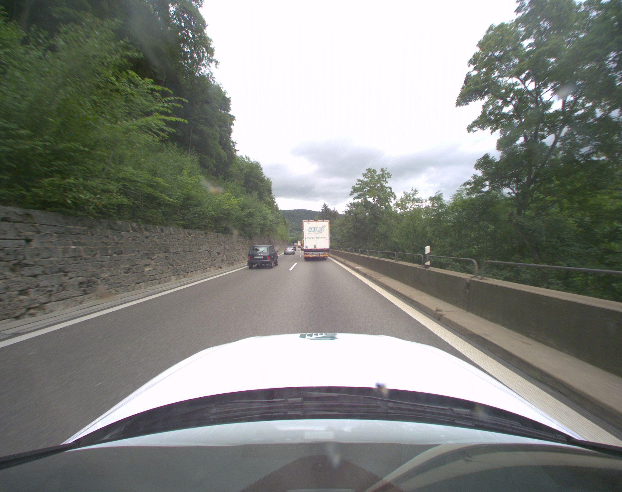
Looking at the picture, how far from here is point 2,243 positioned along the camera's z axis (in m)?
4.83

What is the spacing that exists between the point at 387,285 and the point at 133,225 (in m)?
9.49

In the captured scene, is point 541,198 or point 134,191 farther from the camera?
point 541,198

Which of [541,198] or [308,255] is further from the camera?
[308,255]

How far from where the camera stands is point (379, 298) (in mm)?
6749

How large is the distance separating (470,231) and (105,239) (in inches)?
785

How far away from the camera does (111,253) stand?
7293 millimetres

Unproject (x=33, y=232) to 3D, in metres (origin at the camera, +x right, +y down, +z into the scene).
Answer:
(-6.54, -0.27, 5.41)

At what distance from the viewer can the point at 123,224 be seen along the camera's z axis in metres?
8.05

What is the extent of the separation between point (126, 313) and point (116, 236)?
11.8ft

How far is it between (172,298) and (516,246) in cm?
1360

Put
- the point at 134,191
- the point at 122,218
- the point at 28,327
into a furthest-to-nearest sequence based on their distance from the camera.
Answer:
the point at 134,191, the point at 122,218, the point at 28,327

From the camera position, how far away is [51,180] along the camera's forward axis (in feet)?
19.5

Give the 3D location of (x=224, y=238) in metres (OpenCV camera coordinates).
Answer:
(-6.74, -0.48, 17.15)

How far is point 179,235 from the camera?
1134cm

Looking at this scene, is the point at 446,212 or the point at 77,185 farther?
the point at 446,212

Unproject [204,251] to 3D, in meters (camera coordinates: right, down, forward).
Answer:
(-6.47, 0.38, 13.57)

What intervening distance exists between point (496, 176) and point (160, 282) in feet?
50.1

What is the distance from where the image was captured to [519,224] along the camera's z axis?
9.40 meters

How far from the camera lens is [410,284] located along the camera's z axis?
26.0 ft

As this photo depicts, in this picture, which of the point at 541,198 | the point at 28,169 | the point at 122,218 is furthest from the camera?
the point at 541,198

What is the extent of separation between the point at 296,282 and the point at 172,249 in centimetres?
580

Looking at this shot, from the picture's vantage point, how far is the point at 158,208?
10682mm
